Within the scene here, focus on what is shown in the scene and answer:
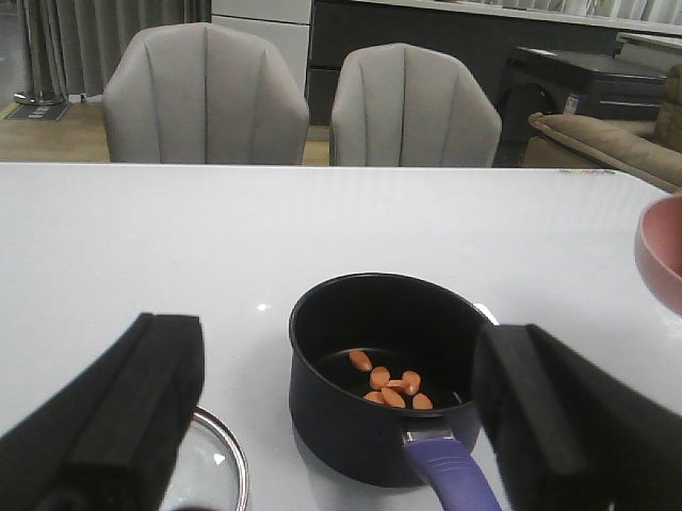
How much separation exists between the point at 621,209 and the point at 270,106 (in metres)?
0.816

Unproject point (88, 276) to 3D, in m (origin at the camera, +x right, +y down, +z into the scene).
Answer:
(-0.278, 0.049, 0.578)

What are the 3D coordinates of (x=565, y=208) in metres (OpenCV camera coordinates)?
(0.387, -0.041, 0.910)

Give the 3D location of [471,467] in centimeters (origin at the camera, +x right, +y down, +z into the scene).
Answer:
(7.4, 13.6, 30.2)

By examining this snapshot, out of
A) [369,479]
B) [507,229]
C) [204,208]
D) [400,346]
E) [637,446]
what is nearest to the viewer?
[637,446]

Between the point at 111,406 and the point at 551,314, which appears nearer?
the point at 111,406

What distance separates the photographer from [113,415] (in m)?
0.076

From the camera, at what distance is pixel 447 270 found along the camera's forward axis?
67.5 centimetres

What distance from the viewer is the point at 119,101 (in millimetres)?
1166

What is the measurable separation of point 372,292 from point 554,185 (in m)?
0.665

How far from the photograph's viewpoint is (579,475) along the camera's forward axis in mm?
76

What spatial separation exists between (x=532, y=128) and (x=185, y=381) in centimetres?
204.0

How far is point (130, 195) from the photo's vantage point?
0.764 m

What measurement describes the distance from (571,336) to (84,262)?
0.550 m

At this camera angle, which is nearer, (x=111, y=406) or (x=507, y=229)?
(x=111, y=406)

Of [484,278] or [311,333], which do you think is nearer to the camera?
[311,333]

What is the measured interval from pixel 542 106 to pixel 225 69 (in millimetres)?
1364

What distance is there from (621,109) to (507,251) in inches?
61.65

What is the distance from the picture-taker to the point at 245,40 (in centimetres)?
132.1

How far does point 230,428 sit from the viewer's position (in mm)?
417

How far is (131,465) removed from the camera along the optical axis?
71 millimetres

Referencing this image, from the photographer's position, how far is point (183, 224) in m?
0.708

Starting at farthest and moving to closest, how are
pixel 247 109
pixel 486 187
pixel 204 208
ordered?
pixel 247 109, pixel 486 187, pixel 204 208
